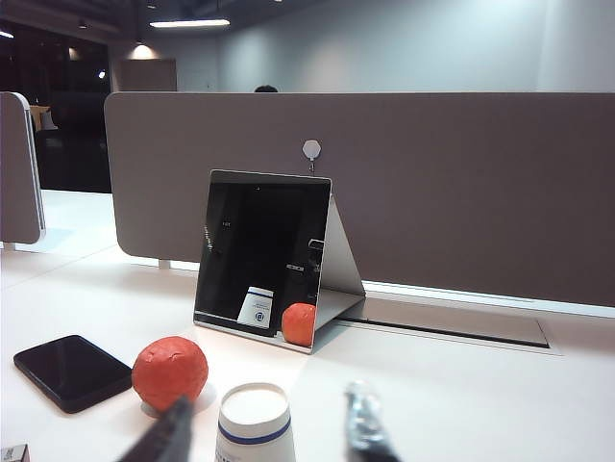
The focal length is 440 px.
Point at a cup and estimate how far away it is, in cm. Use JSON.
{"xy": [255, 432], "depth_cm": 31.4}
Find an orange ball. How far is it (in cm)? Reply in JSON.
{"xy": [169, 370], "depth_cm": 43.3}
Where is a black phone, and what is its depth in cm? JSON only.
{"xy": [75, 372], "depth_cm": 50.4}
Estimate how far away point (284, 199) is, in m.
0.597
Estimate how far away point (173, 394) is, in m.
0.435
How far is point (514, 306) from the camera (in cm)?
73.3
